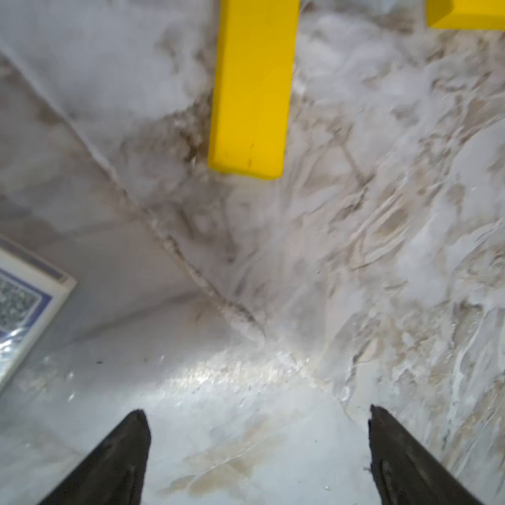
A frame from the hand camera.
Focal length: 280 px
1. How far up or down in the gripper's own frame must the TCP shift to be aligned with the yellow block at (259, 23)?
4.6 inches up
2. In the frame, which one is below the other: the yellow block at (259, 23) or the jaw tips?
the jaw tips
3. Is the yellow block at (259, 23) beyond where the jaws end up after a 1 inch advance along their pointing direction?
yes
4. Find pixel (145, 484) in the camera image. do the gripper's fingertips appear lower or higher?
higher
